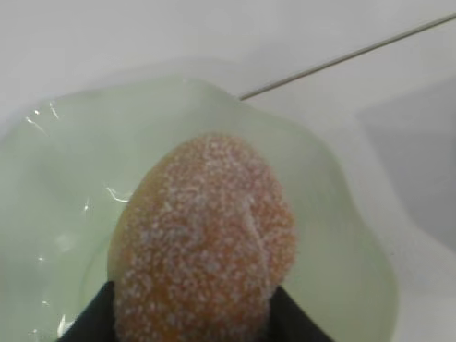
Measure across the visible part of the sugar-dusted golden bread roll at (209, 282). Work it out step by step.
Actual size ~ 3.9 cm
Endpoints: (113, 281), (279, 283)
Size in pixels = sqrt((279 - 113)**2 + (283 - 281)**2) = 166 px
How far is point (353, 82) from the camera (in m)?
0.287
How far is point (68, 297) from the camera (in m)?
0.253
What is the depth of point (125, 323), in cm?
9.6
